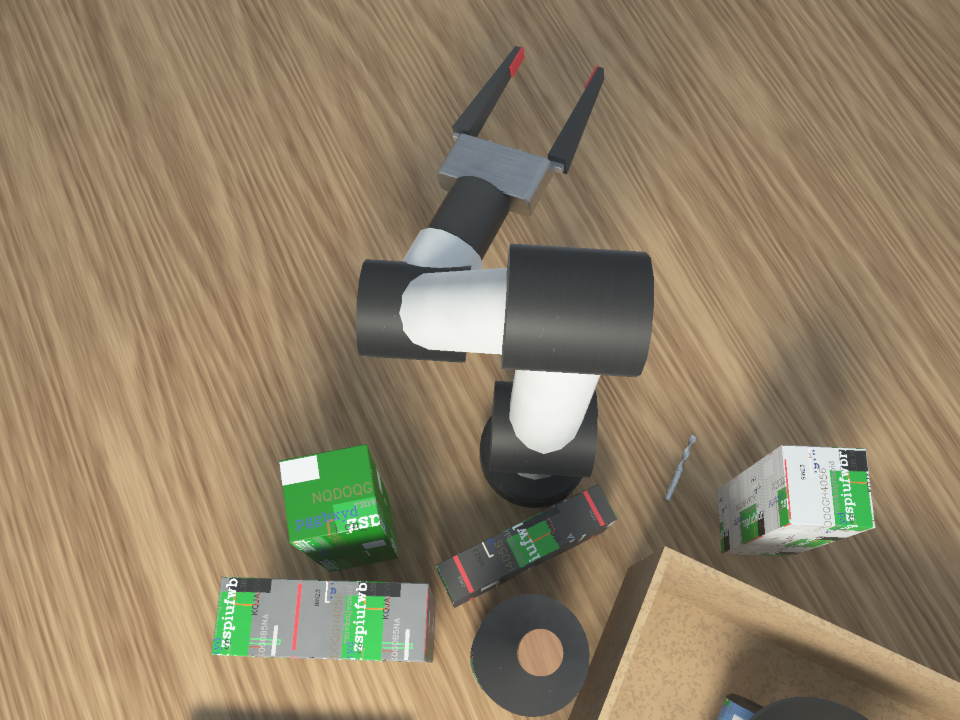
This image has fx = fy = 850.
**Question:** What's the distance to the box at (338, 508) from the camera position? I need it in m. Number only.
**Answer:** 0.68

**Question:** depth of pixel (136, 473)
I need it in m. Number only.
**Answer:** 0.91

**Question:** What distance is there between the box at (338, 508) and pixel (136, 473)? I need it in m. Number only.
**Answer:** 0.34

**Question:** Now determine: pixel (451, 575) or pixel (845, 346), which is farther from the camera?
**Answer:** pixel (845, 346)

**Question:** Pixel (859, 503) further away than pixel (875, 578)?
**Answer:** No.

